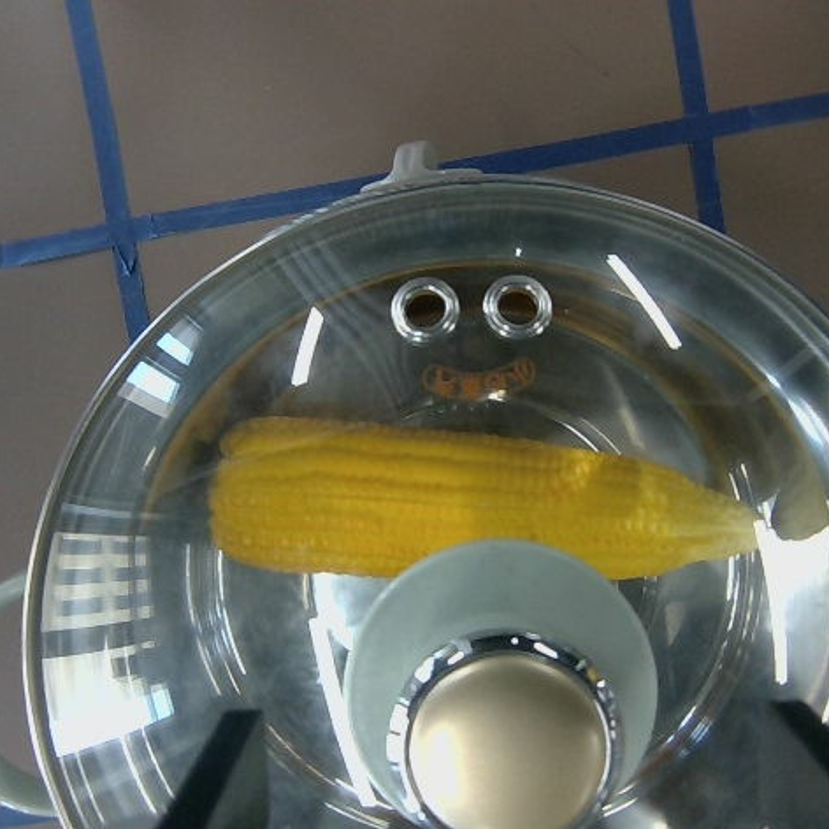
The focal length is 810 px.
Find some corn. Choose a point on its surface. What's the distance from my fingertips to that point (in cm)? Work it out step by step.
Where the fingertips would meet: pixel (508, 721), depth ≈ 16.0 cm
Corn: pixel (311, 496), depth ≈ 25.0 cm
Forward = object depth − fingertip depth = 25.0 − 16.0 = 9.0 cm
Right of the fingertips ≈ -5.4 cm
Down from the fingertips ≈ -3.5 cm
Distance = √(forward² + right² + down²) = √(9.0² + (-5.4)² + (-3.5)²) = 11.1 cm
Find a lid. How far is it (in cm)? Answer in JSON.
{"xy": [522, 311], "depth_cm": 22.5}
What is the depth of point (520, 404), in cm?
28.5
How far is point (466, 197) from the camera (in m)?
0.204
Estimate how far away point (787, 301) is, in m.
0.206
